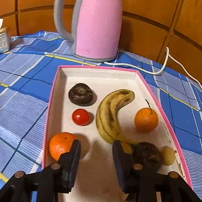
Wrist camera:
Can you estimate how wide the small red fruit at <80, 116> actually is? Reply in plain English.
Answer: The small red fruit at <80, 116> has a width of 2.8 centimeters.
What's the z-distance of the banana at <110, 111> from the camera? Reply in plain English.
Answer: The banana at <110, 111> appears at a camera distance of 18.0 centimeters.
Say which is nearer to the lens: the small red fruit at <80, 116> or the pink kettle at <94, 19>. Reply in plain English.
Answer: In the depth comparison of the small red fruit at <80, 116> and the pink kettle at <94, 19>, the closer one is the small red fruit.
